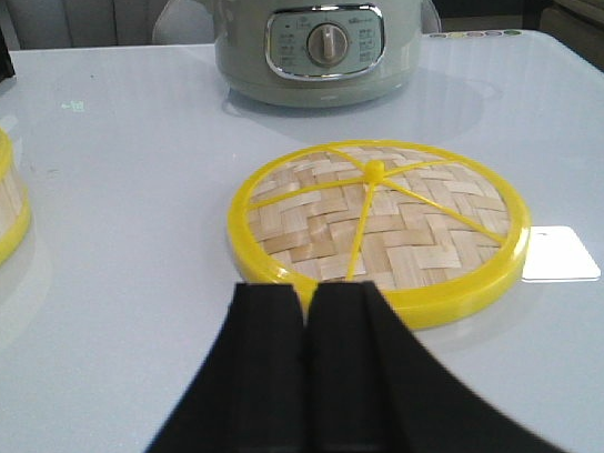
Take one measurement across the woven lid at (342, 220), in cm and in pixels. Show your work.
Actual size: about 21.2 cm
Endpoints: (234, 197), (523, 259)
Apparent size = sqrt((523 - 234)^2 + (259 - 197)^2) = 296 px
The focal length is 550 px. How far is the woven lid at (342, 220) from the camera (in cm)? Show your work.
Distance = focal length * actual size / apparent size = 550 * 21.2 / 296 = 39.4 cm
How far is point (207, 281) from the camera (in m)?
0.376
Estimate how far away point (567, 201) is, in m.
0.444
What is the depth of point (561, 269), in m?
0.374
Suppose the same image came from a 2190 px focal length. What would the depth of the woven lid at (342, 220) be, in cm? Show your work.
Distance = focal length * actual size / apparent size = 2190 * 21.2 / 296 = 156.9 cm
